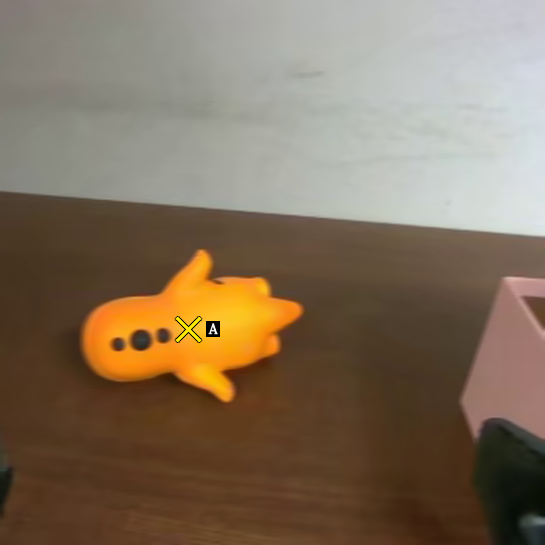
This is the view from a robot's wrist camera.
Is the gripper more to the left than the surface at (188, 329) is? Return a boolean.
False
